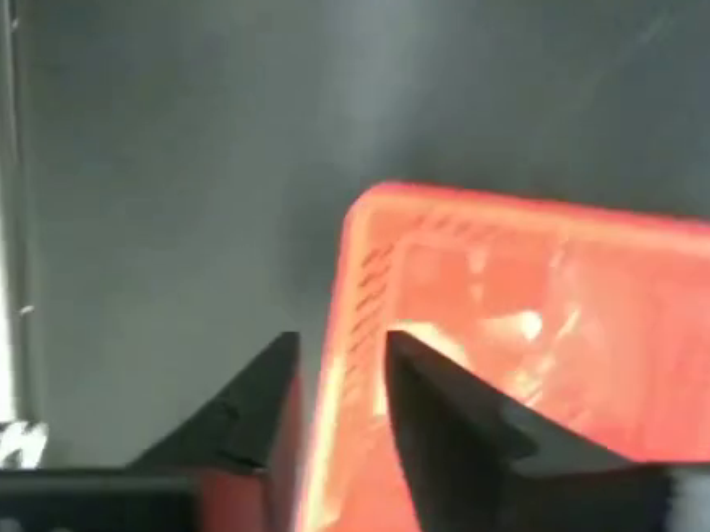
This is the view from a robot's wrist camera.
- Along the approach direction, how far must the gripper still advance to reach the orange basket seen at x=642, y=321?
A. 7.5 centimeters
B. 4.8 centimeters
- A
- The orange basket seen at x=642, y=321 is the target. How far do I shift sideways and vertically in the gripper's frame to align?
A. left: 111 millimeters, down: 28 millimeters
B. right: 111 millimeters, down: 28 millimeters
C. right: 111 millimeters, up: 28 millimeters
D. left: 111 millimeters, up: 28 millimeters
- B
